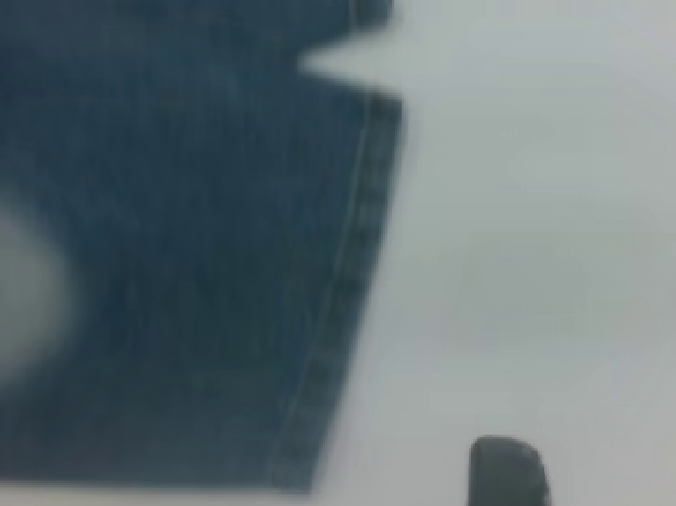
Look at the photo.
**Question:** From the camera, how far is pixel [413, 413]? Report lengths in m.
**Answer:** 0.429 meters

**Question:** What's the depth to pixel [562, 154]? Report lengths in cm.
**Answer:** 46.2 centimeters

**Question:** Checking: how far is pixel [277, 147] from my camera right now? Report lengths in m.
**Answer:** 0.485 meters

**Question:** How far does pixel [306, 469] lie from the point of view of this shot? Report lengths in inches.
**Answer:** 16.8 inches

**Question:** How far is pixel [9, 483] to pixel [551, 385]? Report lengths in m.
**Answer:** 0.222 meters

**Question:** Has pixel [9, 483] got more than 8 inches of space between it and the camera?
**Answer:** Yep

